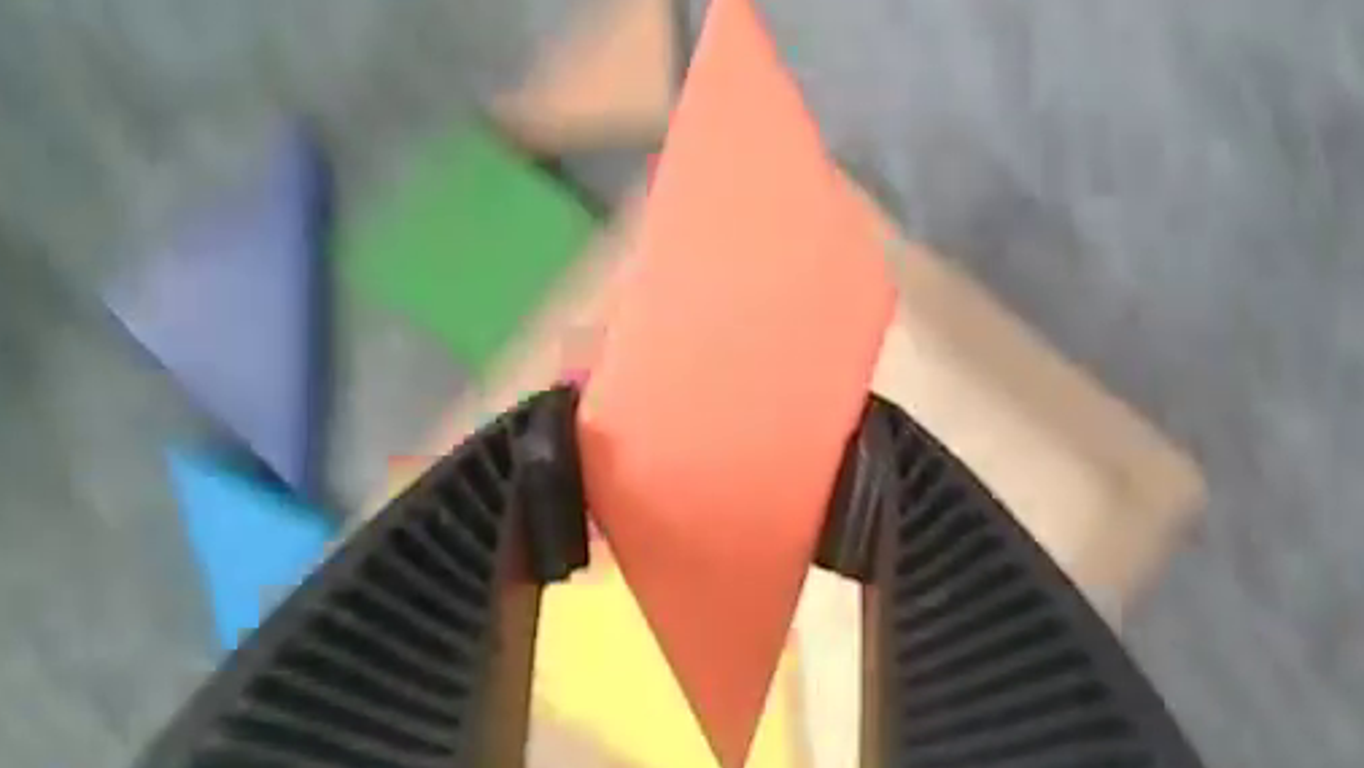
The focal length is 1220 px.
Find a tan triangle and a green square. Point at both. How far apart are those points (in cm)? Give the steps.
Tan triangle: at (599, 90), depth ≈ 22.8 cm
Green square: at (459, 251), depth ≈ 21.9 cm
Difference in the image plane ≈ 3.8 cm
Depth difference = 22.8 - 21.9 = 0.9 cm
Total distance = √(difference in the image plane² + depth difference²) = √(3.8² + 0.9²) = 3.9 cm
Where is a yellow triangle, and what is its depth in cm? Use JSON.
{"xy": [605, 683], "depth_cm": 22.4}
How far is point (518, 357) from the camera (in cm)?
22.5
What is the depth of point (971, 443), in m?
0.243
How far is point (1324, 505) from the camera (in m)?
0.255
